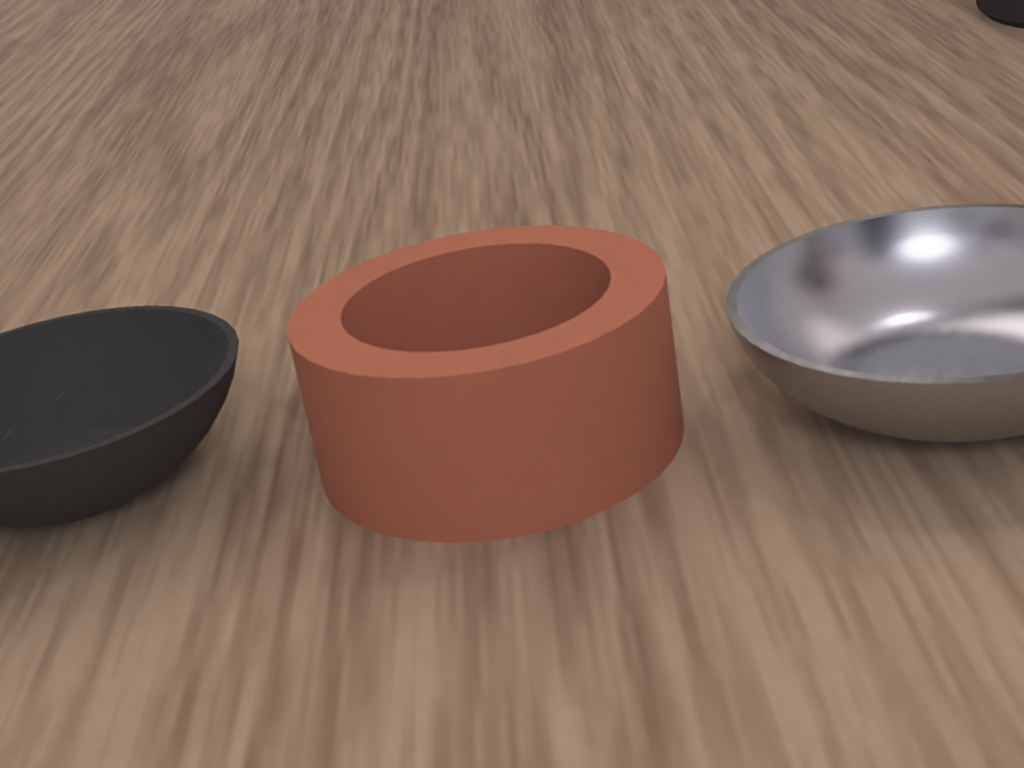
Of the spot at (680, 347) and the spot at (548, 101), the shallower in depth is the spot at (680, 347).
The scene depth at the spot at (840, 403) is 15.1 inches.
The range from the camera to the spot at (419, 344) is 18.2 inches.
In this image, the depth of the spot at (43, 153) is roughly 33.4 inches.
The camera sees the spot at (118, 155) at a depth of 32.2 inches.
The range from the camera to the spot at (436, 369) is 14.9 inches.
